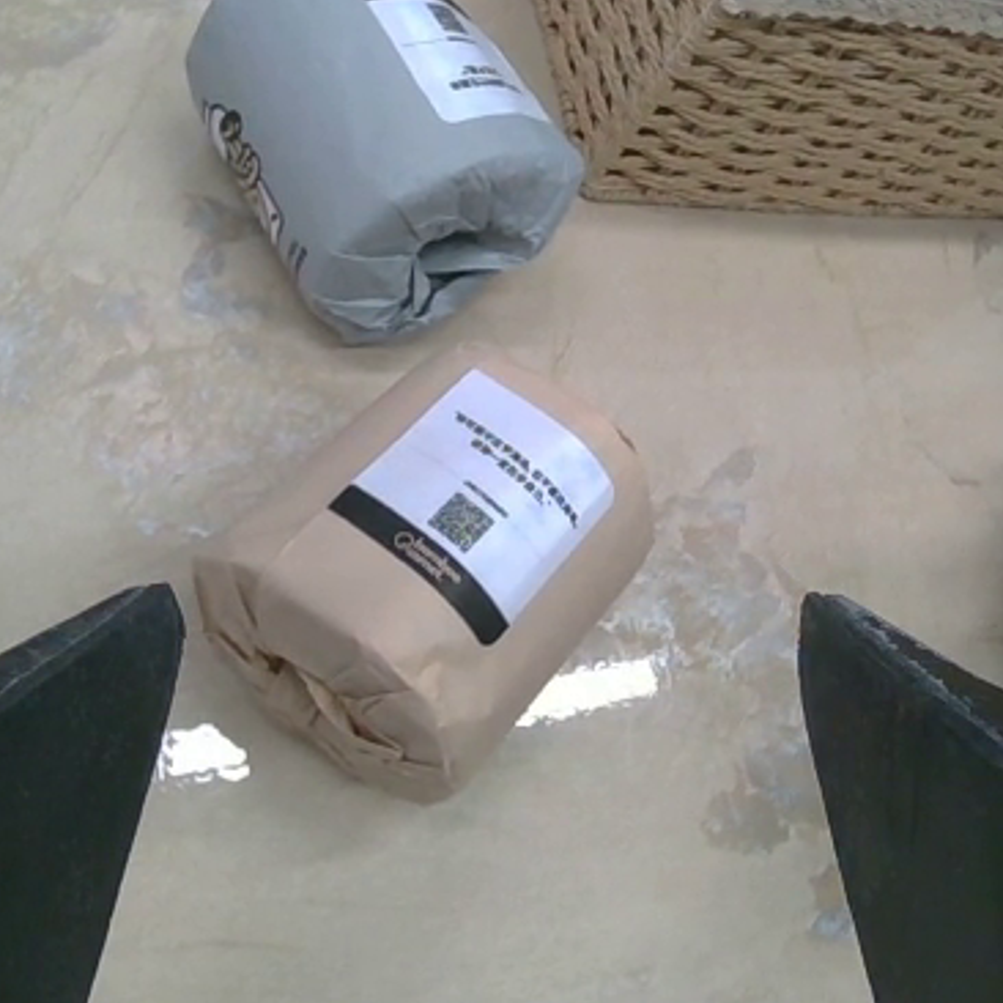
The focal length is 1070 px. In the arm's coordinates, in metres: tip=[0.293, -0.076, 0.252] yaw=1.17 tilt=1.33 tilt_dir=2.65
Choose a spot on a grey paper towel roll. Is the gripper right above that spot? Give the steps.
Grey paper towel roll: at (406, 171)
Spot straight below the gripper: (262, 826)
Error right in the image ≈ 0.013 m
Error up in the image ≈ 0.198 m
Image right, in the arm's axes = (cos(yaw), sin(yaw)) = (cos(1.17), sin(1.17)) = (0.390, 0.921)
Image up, in the arm's axes = (-sin(yaw), cos(yaw)) = (-0.921, 0.390)
Move = error right × image right + error up × image up = 0.013 × (0.390, 0.921) + 0.198 × (-0.921, 0.390) = (-0.177, 0.089) m
New position = tip + move = (0.293, -0.076) + (-0.177, 0.089) = (0.116, 0.013) m
Distance to move = √((-0.177)² + 0.089²) = 0.198 m
Lined up (within 0.02 m)? 0.198 ≥ 0.02, so no
